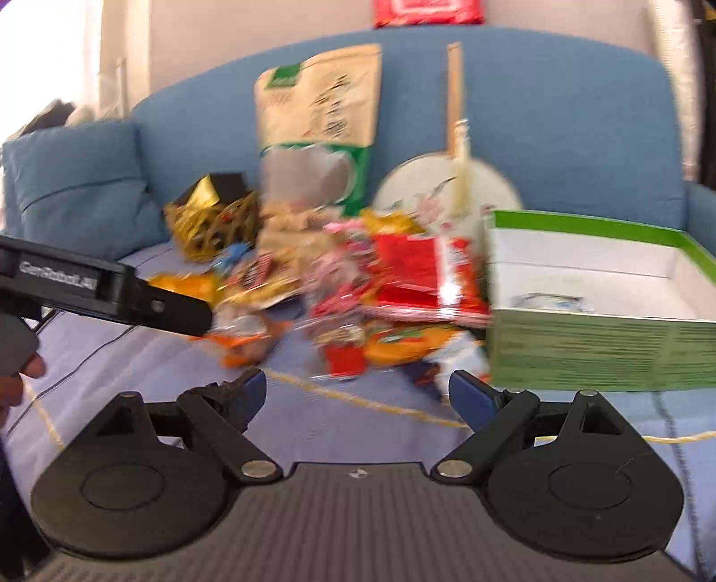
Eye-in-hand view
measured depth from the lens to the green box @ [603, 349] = 0.179 m.
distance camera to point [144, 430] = 0.063 m.
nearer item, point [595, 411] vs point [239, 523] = Point [239, 523].
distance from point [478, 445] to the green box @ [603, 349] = 0.176 m.
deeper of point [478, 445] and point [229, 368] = Point [229, 368].
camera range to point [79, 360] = 0.277 m.
